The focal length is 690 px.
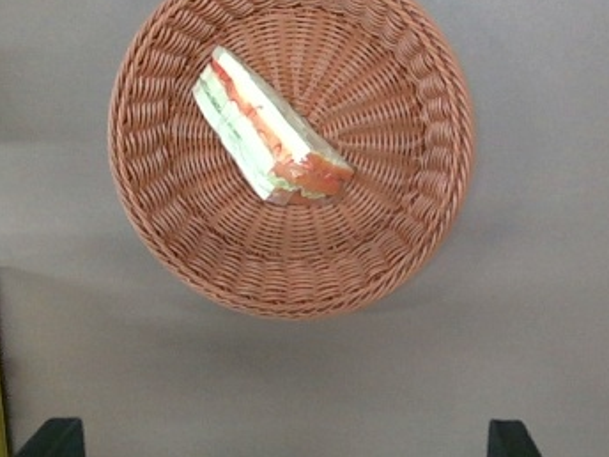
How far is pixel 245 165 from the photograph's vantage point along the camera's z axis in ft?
1.645

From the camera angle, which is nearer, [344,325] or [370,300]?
[370,300]

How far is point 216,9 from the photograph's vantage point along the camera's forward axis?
55.1cm

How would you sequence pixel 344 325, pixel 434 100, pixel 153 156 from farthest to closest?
pixel 344 325 > pixel 153 156 > pixel 434 100

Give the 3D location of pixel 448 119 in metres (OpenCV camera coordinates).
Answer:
(0.115, -0.087, 0.539)

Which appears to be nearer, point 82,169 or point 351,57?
point 351,57

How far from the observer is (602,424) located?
0.637m

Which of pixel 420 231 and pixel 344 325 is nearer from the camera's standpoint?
pixel 420 231

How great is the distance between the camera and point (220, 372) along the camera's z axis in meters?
0.658

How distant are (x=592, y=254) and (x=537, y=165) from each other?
0.096 metres

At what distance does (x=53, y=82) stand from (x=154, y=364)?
272 millimetres

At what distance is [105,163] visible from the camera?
2.037 ft

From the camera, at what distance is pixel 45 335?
66.4 centimetres

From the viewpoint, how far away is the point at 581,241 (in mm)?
599

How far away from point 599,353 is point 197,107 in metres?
0.425

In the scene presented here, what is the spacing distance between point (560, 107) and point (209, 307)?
1.181 ft

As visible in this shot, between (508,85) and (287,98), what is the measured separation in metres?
0.188

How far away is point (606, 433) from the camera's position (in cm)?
63.8

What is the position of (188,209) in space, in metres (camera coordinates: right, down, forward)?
(-0.100, -0.017, 0.606)

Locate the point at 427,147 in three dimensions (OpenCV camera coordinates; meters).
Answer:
(0.103, -0.067, 0.568)

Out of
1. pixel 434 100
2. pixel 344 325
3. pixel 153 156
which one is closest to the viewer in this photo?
pixel 434 100

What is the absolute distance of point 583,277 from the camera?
0.606 meters

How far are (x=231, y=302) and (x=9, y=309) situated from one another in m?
0.230
